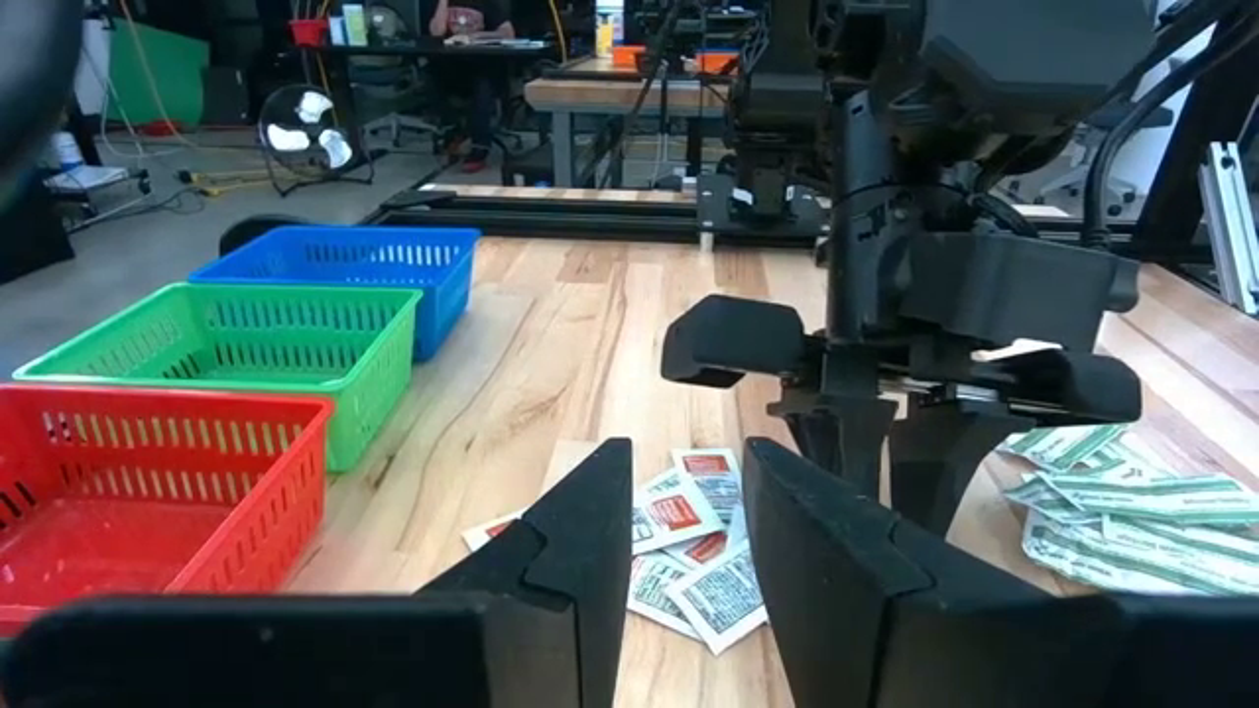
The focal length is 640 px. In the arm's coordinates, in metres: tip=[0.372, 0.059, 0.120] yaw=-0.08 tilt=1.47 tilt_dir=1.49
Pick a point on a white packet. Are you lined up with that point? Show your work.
White packet: at (719, 600)
Spot straight below the gripper: below the picture
Offset right in the picture ≈ 0.018 m
Offset up in the picture ≈ 0.089 m
Picture right, in the arm's axes = (cos(yaw), sin(yaw)) = (cos(-0.08), sin(-0.08)) = (0.997, -0.080)
Picture up, in the arm's axes = (-sin(yaw), cos(yaw)) = (0.080, 0.997)
Move = offset right * picture right + offset up * picture up = 0.018 * (0.997, -0.080) + 0.089 * (0.080, 0.997) = (0.025, 0.087) m
Target = tip + move = (0.372, 0.059) + (0.025, 0.087) = (0.397, 0.146) m
Distance to move = sqrt(0.025^2 + 0.087^2) = 0.091 m
Lined up (within 0.02 m)? 0.091 >= 0.02, so no
